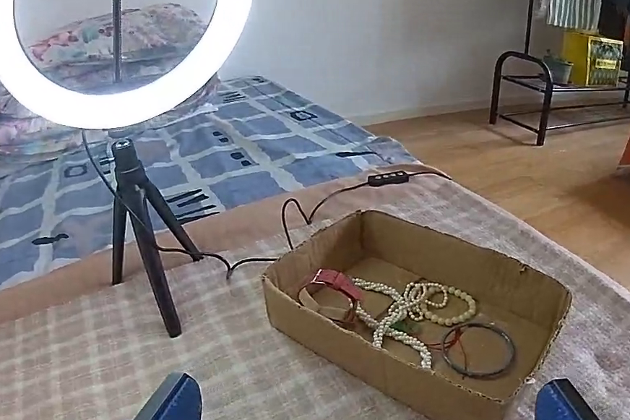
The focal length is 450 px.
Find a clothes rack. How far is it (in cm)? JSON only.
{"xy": [548, 87], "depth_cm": 168.1}
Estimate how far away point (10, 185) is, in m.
0.799
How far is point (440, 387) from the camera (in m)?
0.312
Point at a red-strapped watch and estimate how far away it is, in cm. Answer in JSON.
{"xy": [324, 280], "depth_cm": 40.3}
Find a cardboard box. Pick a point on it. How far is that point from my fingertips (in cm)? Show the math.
Where the fingertips would meet: pixel (362, 374), depth ≈ 13.1 cm
Cardboard box: pixel (380, 247), depth ≈ 52.1 cm
Ahead = object depth − fingertip depth = 52.1 − 13.1 = 39.0 cm
Right of the fingertips ≈ 2.0 cm
Down from the fingertips ≈ -4.7 cm
Straight-line distance = √(ahead² + right² + down²) = √(39.0² + 2.0² + (-4.7)²) = 39.3 cm
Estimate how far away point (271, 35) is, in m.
1.540
